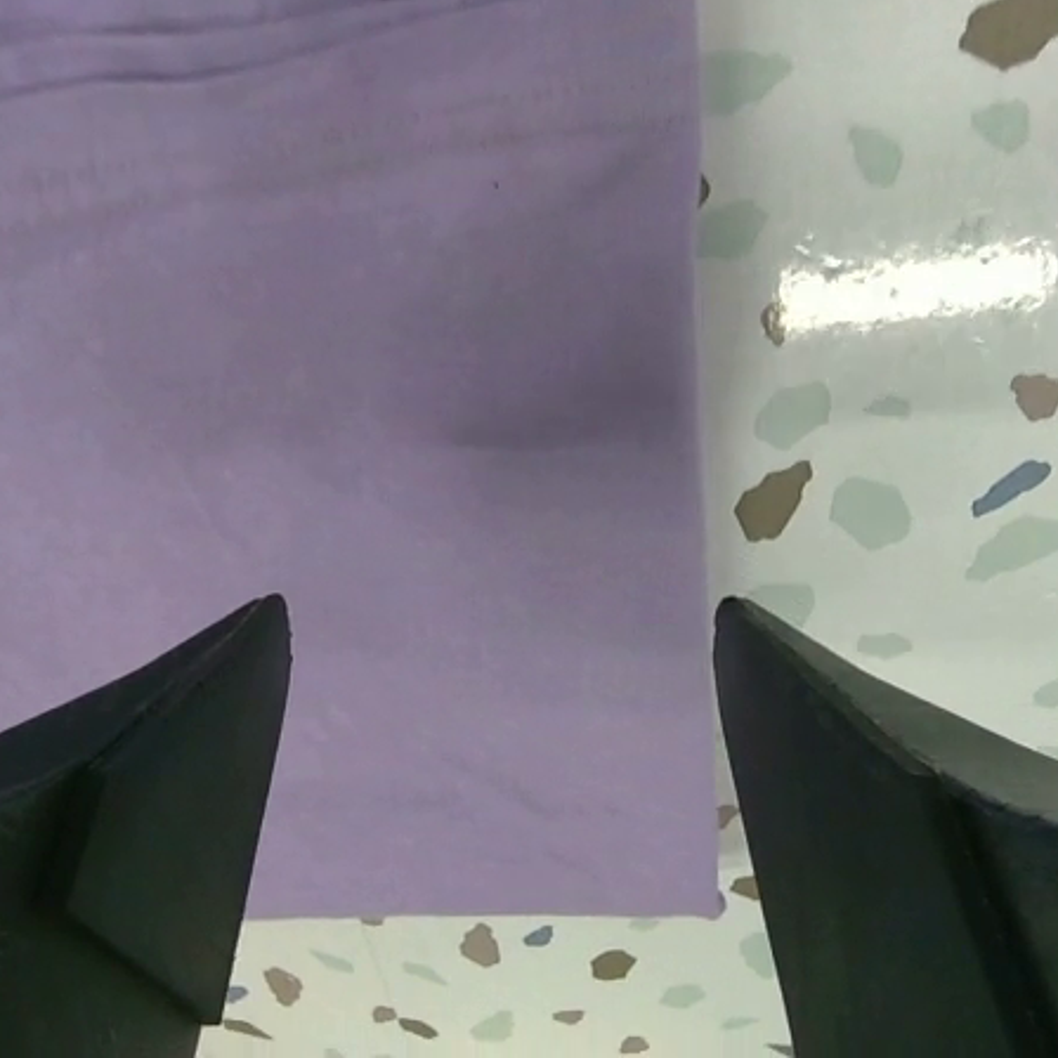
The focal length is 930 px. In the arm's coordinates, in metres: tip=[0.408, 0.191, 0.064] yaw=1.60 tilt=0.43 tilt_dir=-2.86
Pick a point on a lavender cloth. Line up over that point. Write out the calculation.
Lavender cloth: at (145, 331)
Spot straight below the gripper: (529, 483)
Error right in the image ≈ -0.077 m
Error up in the image ≈ 0.031 m
Image right, in the arm's axes = (cos(yaw), sin(yaw)) = (cos(1.60), sin(1.60)) = (-0.029, 1.000)
Image up, in the arm's axes = (-sin(yaw), cos(yaw)) = (-1.000, -0.029)
Move = error right × image right + error up × image up = -0.077 × (-0.029, 1.000) + 0.031 × (-1.000, -0.029) = (-0.029, -0.078) m
Target = tip + move = (0.408, 0.191) + (-0.029, -0.078) = (0.379, 0.113) m
Distance to move = √((-0.029)² + (-0.078)²) = 0.083 m
Already lined up (within 0.02 m)? 0.083 ≥ 0.02, so no
